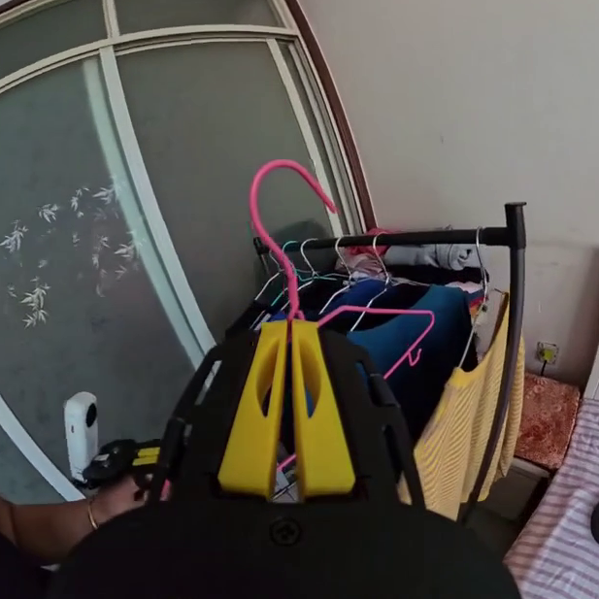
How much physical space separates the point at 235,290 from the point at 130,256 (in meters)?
0.521

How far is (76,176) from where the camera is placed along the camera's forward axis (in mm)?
801

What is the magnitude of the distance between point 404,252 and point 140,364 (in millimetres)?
1272

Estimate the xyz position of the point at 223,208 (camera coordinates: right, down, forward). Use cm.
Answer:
(-35.3, -43.5, 121.8)

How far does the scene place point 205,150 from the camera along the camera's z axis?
1.116 m

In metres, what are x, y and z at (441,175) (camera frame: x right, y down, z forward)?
(0.699, -0.618, 1.169)

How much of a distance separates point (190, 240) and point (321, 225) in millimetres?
748

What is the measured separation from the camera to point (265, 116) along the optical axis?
1.253 meters

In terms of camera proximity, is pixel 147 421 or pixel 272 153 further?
pixel 272 153

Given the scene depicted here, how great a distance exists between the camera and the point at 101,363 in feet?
3.085

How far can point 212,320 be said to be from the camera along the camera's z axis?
1.263 metres

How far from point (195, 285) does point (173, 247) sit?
20.6cm

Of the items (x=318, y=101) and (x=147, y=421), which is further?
(x=318, y=101)

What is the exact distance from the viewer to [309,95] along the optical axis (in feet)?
4.391

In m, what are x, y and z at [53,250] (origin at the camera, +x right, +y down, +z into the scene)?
(-0.953, -0.210, 0.786)

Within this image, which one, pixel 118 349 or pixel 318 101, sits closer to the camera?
pixel 118 349

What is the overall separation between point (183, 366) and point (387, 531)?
130.5 cm

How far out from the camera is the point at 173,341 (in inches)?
45.07

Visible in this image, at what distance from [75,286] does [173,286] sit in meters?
0.424

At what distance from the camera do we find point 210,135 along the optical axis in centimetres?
111.3

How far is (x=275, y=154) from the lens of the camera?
130.9 centimetres
